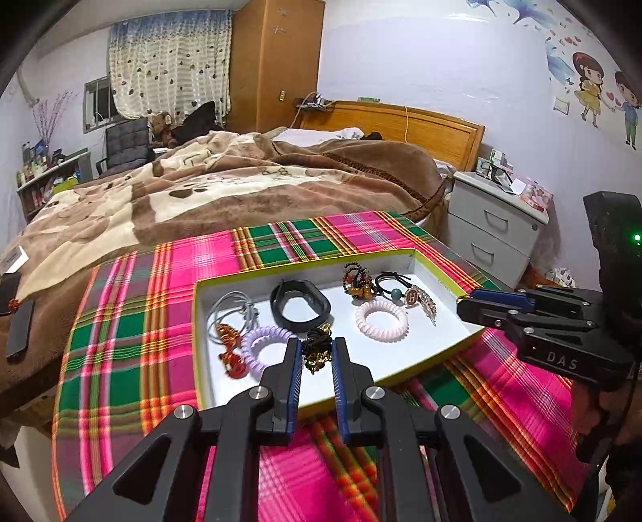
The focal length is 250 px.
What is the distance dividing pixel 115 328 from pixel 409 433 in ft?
0.953

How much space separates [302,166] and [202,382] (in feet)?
3.453

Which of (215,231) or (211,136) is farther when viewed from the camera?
(211,136)

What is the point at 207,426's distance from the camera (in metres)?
0.064

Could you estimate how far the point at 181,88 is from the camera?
157.1 cm

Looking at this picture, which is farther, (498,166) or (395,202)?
(498,166)

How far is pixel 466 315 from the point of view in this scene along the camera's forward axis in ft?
0.534

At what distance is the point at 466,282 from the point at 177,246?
449 millimetres

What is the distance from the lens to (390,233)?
426 mm

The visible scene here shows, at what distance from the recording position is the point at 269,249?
0.350 meters

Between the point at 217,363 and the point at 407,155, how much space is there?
0.945m

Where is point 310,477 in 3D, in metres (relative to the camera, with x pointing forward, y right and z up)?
(0.129, -0.005, -0.135)

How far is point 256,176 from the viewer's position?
2.702ft

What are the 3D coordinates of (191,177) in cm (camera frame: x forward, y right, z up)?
(82.8, -50.4, 41.0)

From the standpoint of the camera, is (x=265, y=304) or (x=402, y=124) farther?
(x=402, y=124)

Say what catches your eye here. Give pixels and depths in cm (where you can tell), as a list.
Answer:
- black-and-gold beaded hair tie [317, 349]
- plaid cloth [133, 321]: 21.6 cm
- yellow-rimmed white tray [450, 349]: 19.5 cm
- pink coil tie [381, 321]
- brown blanket [241, 189]: 69.4 cm
- black band [299, 307]

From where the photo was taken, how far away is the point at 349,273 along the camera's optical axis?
0.919ft

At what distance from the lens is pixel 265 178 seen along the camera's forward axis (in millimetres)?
818
